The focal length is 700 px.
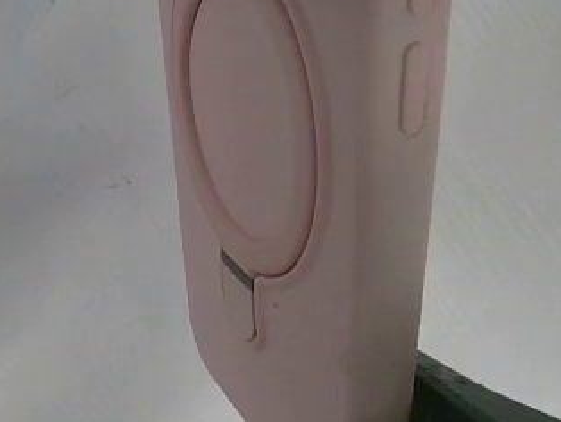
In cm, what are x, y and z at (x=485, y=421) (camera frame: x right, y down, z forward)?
(2.8, 2.9, 9.9)

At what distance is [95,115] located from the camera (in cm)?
28.3

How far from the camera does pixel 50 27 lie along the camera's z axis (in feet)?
0.909

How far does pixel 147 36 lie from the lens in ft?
0.935

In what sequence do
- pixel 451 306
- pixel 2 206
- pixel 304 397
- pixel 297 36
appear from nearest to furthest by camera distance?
1. pixel 297 36
2. pixel 304 397
3. pixel 2 206
4. pixel 451 306

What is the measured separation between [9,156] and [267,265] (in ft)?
0.652

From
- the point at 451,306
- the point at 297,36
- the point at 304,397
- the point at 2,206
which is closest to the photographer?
the point at 297,36

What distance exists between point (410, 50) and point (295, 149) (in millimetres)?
21

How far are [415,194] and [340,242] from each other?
0.036 ft

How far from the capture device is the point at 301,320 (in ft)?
0.356

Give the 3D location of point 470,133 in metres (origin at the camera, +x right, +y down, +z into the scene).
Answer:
(0.079, -0.032, 0.315)

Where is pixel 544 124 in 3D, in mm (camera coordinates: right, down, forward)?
(110, -36, 321)

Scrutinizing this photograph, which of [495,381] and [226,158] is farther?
[495,381]

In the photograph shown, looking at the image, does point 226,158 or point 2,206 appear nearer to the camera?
point 226,158

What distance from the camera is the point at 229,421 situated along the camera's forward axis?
306 mm

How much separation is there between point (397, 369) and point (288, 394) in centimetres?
2.4

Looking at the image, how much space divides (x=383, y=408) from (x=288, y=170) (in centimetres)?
3.9

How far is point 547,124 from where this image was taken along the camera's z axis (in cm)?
32.2

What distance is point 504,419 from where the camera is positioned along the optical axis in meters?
0.100

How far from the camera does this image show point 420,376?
119mm

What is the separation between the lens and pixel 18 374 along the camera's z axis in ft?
0.937

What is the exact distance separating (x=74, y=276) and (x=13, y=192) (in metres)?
0.043

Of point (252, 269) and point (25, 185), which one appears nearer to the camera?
point (252, 269)
